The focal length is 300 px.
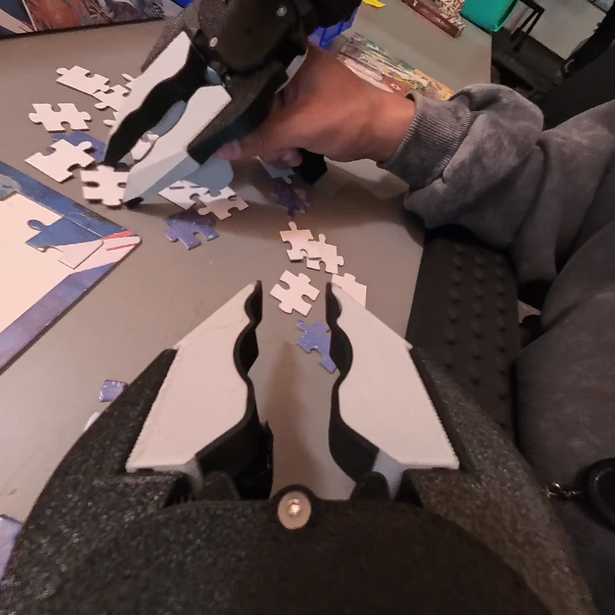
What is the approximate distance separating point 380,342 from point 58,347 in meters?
0.165

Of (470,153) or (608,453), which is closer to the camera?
(608,453)

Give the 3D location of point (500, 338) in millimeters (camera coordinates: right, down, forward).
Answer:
(156, 26, 249)

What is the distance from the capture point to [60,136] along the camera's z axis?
0.222 m

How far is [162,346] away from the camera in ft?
0.566

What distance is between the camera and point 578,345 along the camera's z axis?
0.203 meters

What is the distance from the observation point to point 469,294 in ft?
0.866

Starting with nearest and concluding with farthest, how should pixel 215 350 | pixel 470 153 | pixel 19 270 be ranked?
pixel 215 350
pixel 19 270
pixel 470 153

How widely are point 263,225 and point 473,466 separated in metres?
0.223

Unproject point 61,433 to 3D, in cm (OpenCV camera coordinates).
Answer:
(-11.6, 6.0, 13.7)

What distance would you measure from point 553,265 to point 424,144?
0.176 m

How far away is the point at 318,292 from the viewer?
23.3 cm

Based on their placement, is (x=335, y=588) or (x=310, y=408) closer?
(x=335, y=588)

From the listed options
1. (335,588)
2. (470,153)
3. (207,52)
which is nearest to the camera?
(335,588)

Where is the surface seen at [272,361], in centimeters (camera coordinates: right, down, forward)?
(-2.3, 3.5, 19.2)

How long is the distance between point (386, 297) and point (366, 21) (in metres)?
0.678

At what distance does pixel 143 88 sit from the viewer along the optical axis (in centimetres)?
20.1

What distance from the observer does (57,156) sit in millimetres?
210

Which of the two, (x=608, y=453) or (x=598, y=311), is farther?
(x=598, y=311)

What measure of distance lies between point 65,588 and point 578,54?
4846mm

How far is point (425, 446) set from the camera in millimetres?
66

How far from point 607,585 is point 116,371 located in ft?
0.861

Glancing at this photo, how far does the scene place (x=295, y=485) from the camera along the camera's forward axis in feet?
0.518
